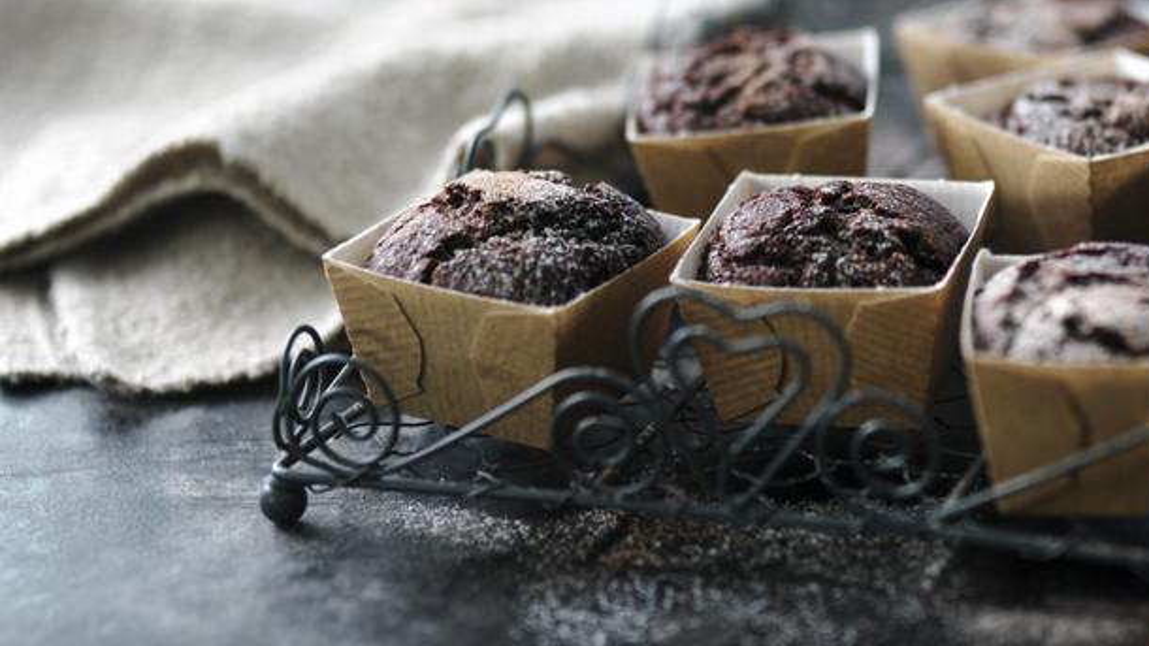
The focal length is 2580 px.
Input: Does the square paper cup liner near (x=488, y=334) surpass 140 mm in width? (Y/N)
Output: N
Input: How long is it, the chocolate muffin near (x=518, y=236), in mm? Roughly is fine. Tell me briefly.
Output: Best guess, 67 mm.
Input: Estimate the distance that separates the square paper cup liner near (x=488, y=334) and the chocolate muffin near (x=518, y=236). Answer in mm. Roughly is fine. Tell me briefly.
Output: Looks like 35 mm.
